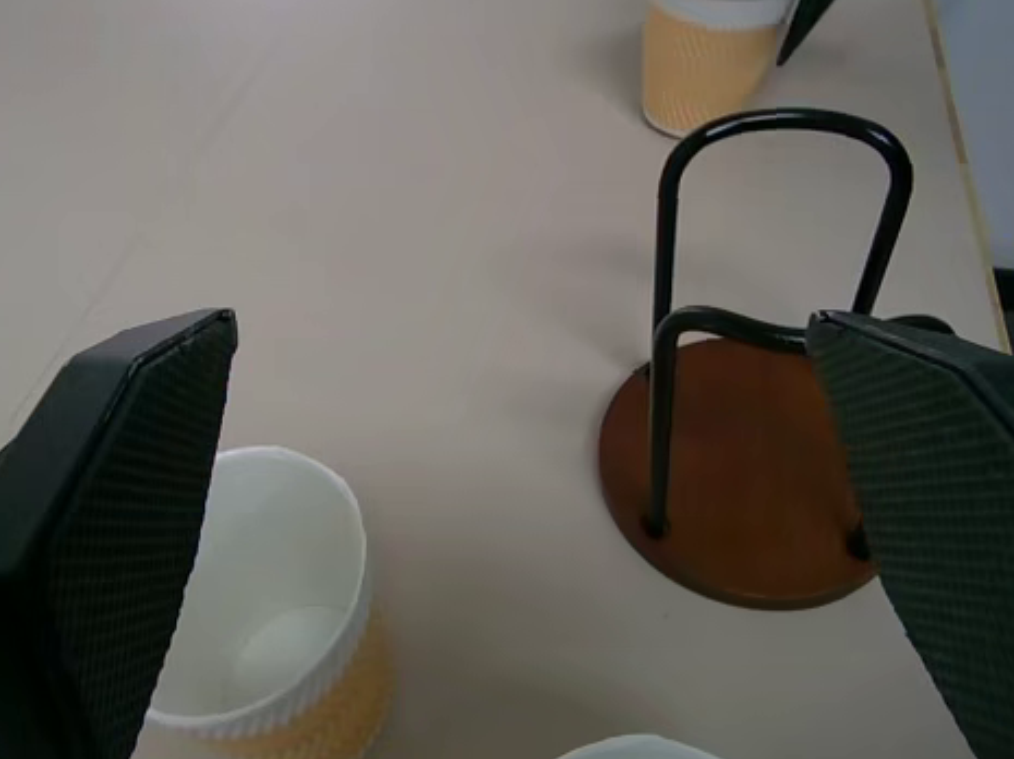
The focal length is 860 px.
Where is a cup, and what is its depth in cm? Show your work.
Location: (716, 29)
Edges: (646, 27), (784, 30)
Span in pixels = √((784 - 646)² + (30 - 27)²) = 138 px
Physical span ≈ 6.2 cm
Distance from the camera = focal length · physical span / span in pixels = 860 · 6.2 / 138 = 38.6 cm
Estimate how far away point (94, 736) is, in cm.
6.6
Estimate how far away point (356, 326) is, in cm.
38.0
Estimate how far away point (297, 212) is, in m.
0.443
